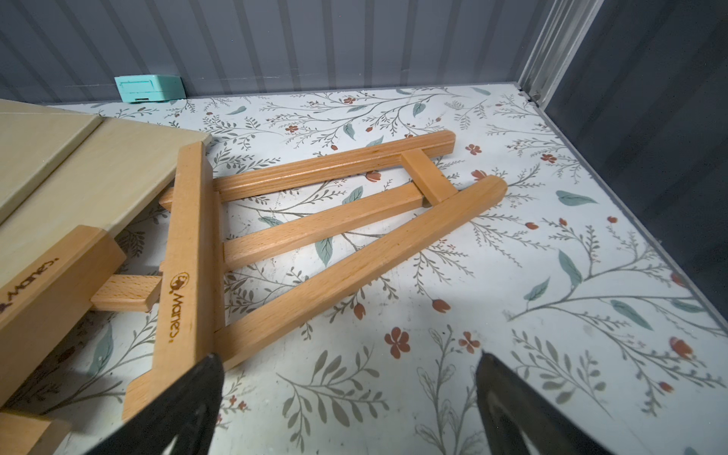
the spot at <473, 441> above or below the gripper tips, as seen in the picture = below
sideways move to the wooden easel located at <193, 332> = left by 8 cm
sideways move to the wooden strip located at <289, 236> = left by 5 cm
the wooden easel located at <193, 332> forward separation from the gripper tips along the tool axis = 3 cm
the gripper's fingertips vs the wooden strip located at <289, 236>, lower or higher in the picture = lower
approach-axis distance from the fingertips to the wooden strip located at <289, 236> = 12 cm
